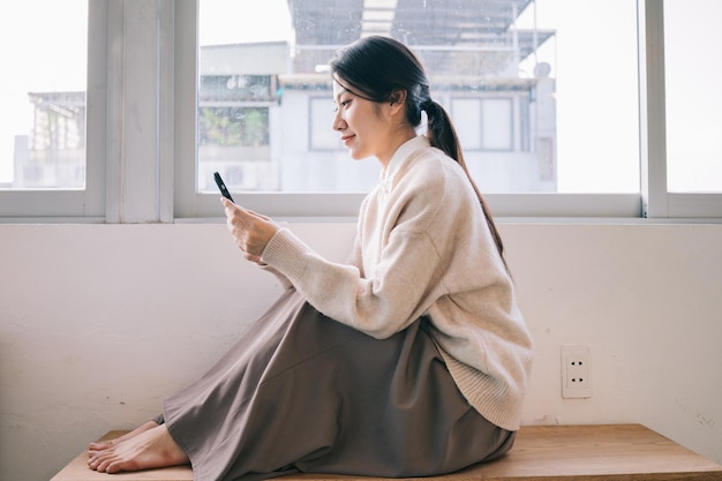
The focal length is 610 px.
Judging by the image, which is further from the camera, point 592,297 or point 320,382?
point 592,297

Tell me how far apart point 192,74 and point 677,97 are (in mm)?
1244

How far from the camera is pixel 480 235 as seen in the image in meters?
1.07

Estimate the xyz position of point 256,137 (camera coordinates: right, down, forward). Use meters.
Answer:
(-0.26, -0.26, 1.54)

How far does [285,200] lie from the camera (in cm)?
151

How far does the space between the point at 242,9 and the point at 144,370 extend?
2.99ft

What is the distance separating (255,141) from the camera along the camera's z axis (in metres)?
1.54

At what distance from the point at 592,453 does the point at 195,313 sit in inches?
34.8

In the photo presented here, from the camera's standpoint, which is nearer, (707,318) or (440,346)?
(440,346)

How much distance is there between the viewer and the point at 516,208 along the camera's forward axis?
1538 mm

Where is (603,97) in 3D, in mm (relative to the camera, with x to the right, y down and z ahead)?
(632, -373, 1583)

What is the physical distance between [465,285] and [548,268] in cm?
48

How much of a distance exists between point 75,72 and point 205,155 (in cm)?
37

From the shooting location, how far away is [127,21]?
1.42m

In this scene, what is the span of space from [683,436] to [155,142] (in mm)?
1431

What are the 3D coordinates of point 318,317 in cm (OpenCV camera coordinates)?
(-7, 13, 105)

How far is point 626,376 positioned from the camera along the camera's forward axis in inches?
56.7

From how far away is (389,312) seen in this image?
3.27 feet

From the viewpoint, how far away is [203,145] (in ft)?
4.99

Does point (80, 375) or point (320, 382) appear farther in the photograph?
point (80, 375)

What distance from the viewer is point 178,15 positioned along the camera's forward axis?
1.49 meters
